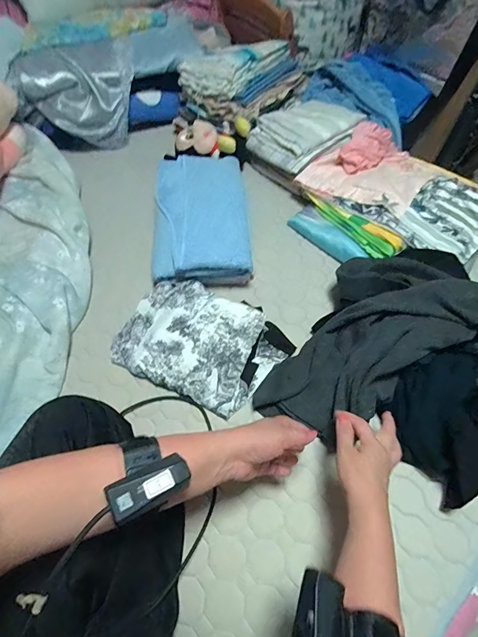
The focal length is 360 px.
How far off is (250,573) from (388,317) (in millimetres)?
405

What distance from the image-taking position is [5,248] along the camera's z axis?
707mm

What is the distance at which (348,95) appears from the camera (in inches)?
45.13

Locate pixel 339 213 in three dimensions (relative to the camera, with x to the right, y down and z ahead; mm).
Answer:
(216, -227, 785)

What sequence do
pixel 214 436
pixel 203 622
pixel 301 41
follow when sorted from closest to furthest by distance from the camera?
1. pixel 214 436
2. pixel 203 622
3. pixel 301 41

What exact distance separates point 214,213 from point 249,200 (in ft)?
0.681

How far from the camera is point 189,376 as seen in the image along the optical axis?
0.586m

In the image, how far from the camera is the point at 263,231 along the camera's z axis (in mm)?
823

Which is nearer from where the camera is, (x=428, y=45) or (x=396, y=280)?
(x=396, y=280)

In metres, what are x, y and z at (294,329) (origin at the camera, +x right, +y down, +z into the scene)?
(0.103, 0.020, 0.679)

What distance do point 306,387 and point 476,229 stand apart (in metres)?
0.498

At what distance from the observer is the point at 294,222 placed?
0.823 metres

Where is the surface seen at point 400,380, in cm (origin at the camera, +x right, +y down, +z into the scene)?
(24.5, 9.5, 55.3)

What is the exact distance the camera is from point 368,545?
0.360 metres

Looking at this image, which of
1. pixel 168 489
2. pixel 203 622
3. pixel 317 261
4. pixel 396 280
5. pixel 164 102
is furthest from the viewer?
pixel 164 102

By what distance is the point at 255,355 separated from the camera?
622 millimetres

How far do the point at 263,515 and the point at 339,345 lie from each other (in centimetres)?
27.4

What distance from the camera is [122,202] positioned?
1.163 metres

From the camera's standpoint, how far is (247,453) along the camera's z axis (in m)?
0.391

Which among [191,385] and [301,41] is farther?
[301,41]

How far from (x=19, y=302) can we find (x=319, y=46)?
4.360ft

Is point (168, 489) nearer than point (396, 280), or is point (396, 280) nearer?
point (168, 489)

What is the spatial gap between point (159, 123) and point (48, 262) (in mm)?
606
